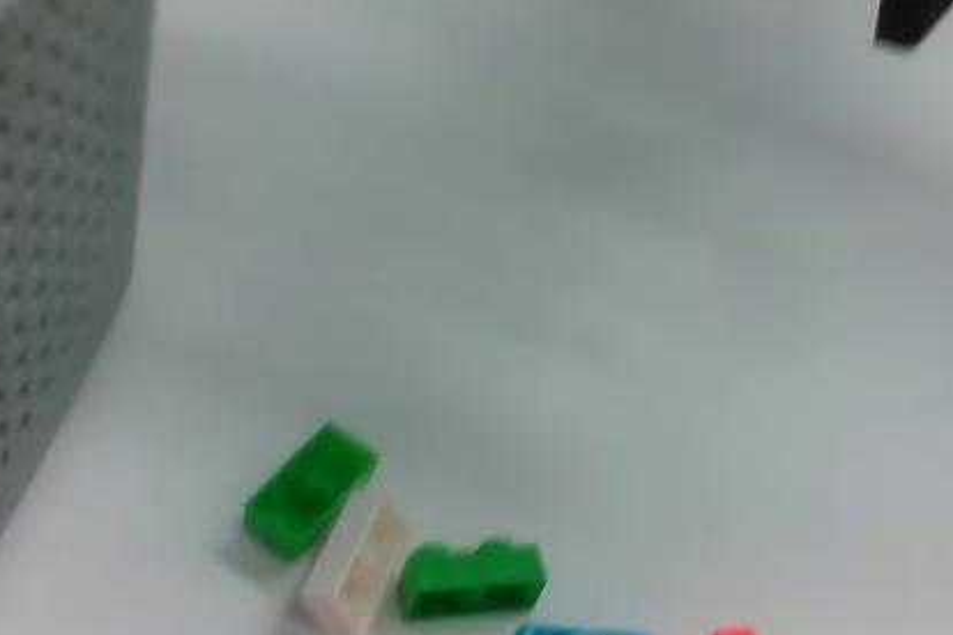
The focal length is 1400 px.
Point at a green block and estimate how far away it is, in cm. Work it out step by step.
Location: (300, 502)
Edge pixels: (261, 542), (361, 443)
Size in the image = √((361 − 261)² + (542 − 443)²) = 141 px
Actual size ≈ 3.4 cm
Depth = focal length × actual size ÷ size in the image = 1400 × 3.4 ÷ 141 = 33.8 cm
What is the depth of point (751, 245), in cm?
42.2
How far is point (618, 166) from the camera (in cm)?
43.5
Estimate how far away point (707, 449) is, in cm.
37.0
